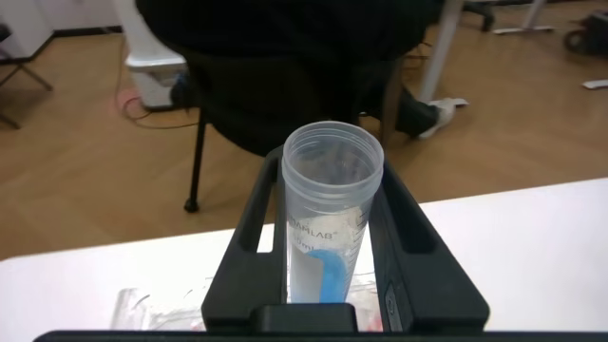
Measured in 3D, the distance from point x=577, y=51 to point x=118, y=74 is 11.4 feet.
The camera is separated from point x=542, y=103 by 6.1 feet.
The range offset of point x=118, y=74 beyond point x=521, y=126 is 1.4 feet.
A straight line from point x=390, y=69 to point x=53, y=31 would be 10.3 feet long.
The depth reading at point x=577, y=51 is 7.8 feet.
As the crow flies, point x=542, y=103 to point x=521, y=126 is 1.1 feet.
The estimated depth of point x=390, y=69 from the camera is 2.7 feet.
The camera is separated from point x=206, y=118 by 3.4 feet.
